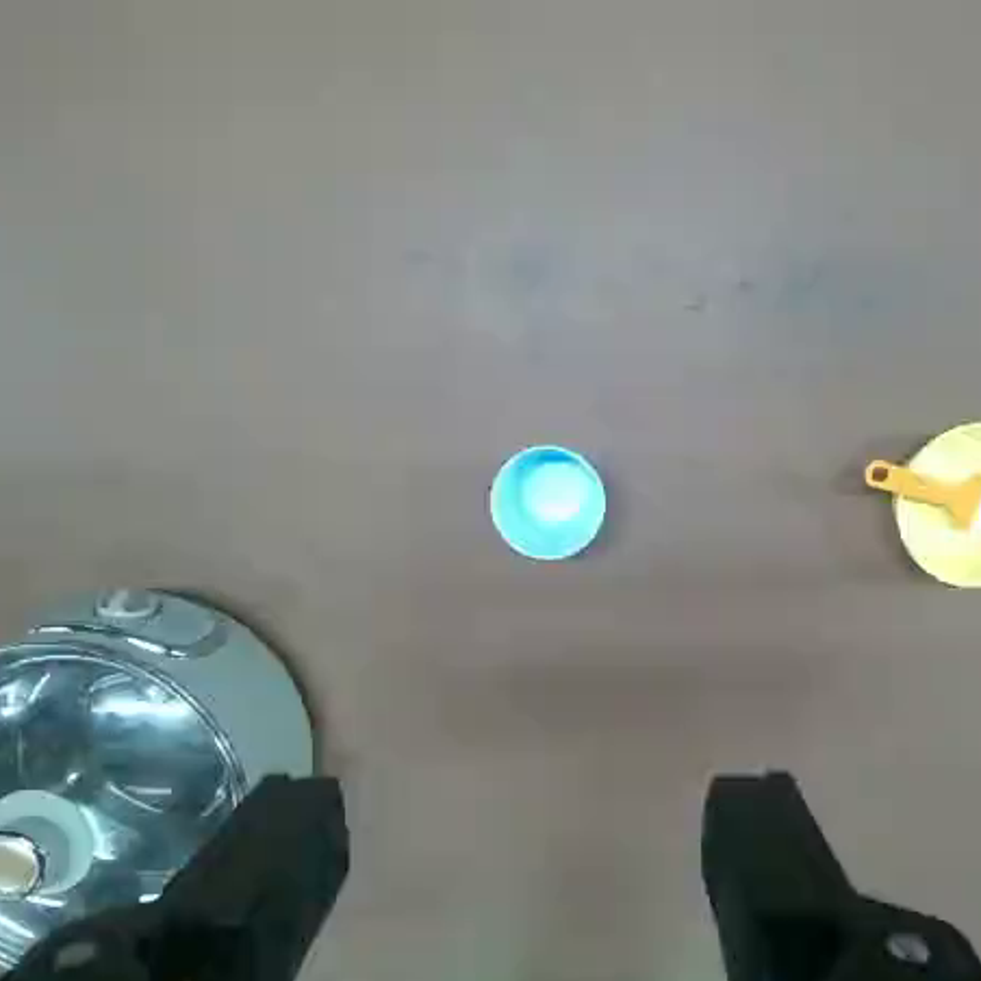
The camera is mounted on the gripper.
What's the blue IKEA cup at column 548, row 500's width? No need to be exact.
Answer:
81 mm
Can you tell how far the blue IKEA cup at column 548, row 500 is from the camera? No need to be exact.
Answer:
636 mm
